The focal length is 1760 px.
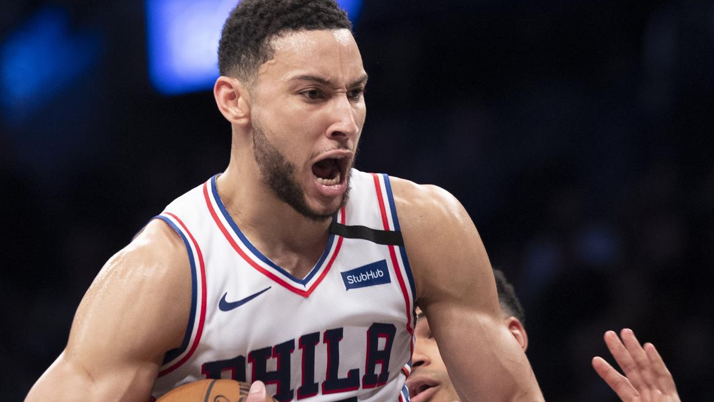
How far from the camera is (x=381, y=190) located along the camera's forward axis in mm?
5481

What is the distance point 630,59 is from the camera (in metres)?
11.7

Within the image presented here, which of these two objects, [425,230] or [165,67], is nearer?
[425,230]

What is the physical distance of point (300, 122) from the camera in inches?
192

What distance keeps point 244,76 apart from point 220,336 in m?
0.77

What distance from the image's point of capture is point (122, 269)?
474 centimetres

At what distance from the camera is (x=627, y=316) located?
34.4 feet

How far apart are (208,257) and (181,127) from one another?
25.4ft

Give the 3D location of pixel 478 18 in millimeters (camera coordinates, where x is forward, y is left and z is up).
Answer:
(12207, -843, 1263)

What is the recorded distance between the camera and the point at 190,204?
17.0 feet

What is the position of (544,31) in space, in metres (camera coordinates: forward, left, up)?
(12.01, -1.28, 1.16)

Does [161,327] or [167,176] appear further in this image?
[167,176]

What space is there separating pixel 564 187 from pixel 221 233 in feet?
21.7

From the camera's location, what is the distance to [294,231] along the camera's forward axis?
522cm

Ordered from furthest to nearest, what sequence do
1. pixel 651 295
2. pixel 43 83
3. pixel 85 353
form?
pixel 43 83 → pixel 651 295 → pixel 85 353

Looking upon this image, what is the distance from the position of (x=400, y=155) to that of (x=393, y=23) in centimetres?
95

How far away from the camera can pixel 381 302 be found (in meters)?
5.22

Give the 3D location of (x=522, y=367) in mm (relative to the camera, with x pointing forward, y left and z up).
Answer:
(5302, -499, -499)

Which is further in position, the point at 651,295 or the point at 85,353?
the point at 651,295

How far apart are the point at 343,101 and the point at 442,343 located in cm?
89

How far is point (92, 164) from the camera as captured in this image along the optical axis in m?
12.3

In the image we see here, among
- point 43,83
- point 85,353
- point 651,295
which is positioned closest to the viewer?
point 85,353

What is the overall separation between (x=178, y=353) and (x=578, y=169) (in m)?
6.95
